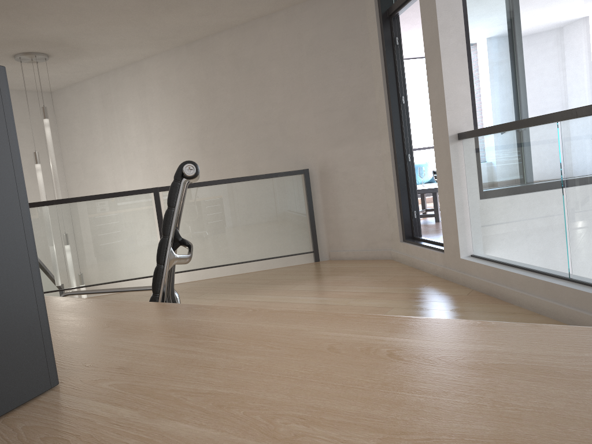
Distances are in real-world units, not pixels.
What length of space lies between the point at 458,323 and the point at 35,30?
18.8 ft

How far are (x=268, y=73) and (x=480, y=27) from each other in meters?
2.48

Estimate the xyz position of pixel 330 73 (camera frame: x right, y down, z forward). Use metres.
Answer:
(0.35, -1.51, 5.21)

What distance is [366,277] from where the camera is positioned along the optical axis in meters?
4.41

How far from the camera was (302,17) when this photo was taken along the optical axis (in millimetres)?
5303

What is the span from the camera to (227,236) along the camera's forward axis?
5338mm

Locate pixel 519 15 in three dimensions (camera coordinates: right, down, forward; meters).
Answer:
(1.69, -1.56, 3.88)

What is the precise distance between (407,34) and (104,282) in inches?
241

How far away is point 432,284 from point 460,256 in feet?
1.03

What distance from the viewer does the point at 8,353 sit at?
0.48 metres

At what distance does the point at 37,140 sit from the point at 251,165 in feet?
12.8

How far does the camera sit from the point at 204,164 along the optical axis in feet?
20.9

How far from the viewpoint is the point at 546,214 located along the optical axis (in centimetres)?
287

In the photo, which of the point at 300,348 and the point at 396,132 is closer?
the point at 300,348

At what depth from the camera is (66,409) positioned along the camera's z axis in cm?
47

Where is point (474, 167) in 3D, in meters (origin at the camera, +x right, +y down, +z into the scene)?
(1.24, -0.37, 3.55)

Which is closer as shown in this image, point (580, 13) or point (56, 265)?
point (580, 13)

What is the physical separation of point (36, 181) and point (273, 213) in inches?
171

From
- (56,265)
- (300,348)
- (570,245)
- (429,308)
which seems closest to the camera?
(300,348)

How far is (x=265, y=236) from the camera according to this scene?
5.41 metres

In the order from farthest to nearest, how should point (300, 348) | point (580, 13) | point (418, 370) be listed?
point (580, 13), point (300, 348), point (418, 370)

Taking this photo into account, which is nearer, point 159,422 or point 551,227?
point 159,422

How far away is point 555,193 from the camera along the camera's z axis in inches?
109
